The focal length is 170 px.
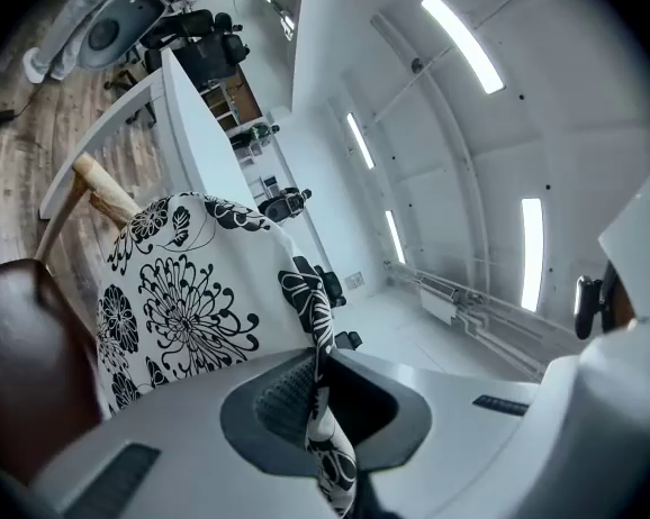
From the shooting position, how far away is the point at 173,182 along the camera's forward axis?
9.92 inches

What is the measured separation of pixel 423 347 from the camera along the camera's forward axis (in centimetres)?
276.6

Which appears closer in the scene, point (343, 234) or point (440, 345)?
point (440, 345)

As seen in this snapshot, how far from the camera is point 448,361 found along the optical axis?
7.466ft

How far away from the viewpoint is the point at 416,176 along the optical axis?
117.17 inches

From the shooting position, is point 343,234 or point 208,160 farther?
point 343,234

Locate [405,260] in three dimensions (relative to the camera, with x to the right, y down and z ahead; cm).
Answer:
(179.3, 0.8, 361.7)

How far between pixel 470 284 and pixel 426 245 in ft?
4.267

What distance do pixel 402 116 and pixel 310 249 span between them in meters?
3.763

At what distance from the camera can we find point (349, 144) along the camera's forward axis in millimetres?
4089

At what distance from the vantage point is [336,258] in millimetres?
4848

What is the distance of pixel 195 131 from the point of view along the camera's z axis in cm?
28.5

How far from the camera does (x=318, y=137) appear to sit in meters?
4.148

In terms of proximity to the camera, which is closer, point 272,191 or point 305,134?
point 272,191

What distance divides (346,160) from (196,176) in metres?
4.976

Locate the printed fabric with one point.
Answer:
[187,301]

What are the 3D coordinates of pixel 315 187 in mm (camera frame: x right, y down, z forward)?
(-250, -1973, 4421)

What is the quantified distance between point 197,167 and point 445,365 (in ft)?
11.714
